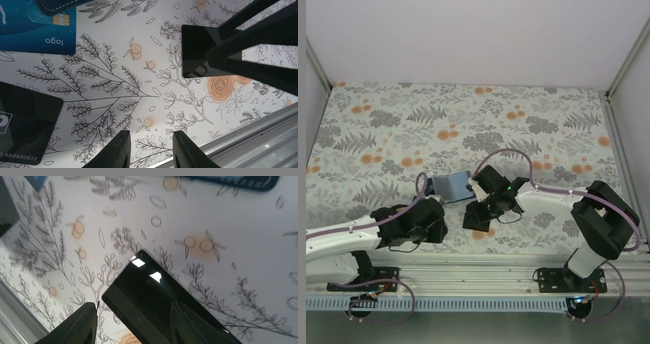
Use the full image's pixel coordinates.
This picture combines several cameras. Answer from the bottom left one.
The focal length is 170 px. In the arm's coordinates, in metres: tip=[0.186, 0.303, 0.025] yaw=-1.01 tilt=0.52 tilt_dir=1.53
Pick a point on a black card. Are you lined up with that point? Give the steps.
Black card: pixel (161, 306)
Going straight down, the gripper lands at: (148, 297)
Gap right in the image ≈ 0.008 m
Gap up in the image ≈ -0.004 m
Image right, in the arm's axes = (cos(yaw), sin(yaw)) = (cos(-1.01), sin(-1.01)) = (0.532, -0.847)
Image up, in the arm's axes = (-sin(yaw), cos(yaw)) = (0.847, 0.532)
Move = gap right × image right + gap up × image up = 0.008 × (0.532, -0.847) + (-0.004) × (0.847, 0.532) = (0.001, -0.009) m
Target = tip + move = (0.186, 0.303) + (0.001, -0.009) = (0.187, 0.294) m
Distance to move = √(0.001² + (-0.009)²) = 0.009 m
Lined up (within 0.02 m)? 0.009 < 0.02, so yes
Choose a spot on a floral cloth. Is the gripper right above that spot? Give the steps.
Floral cloth: pixel (240, 246)
Going straight down, the gripper lands at: (148, 297)
Gap right in the image ≈ 0.049 m
Gap up in the image ≈ 0.037 m
Image right, in the arm's axes = (cos(yaw), sin(yaw)) = (cos(-1.01), sin(-1.01)) = (0.532, -0.847)
Image up, in the arm's axes = (-sin(yaw), cos(yaw)) = (0.847, 0.532)
Move = gap right × image right + gap up × image up = 0.049 × (0.532, -0.847) + 0.037 × (0.847, 0.532) = (0.057, -0.022) m
Target = tip + move = (0.186, 0.303) + (0.057, -0.022) = (0.243, 0.281) m
Distance to move = √(0.057² + (-0.022)²) = 0.061 m
Lined up (within 0.02 m)? 0.061 ≥ 0.02, so no
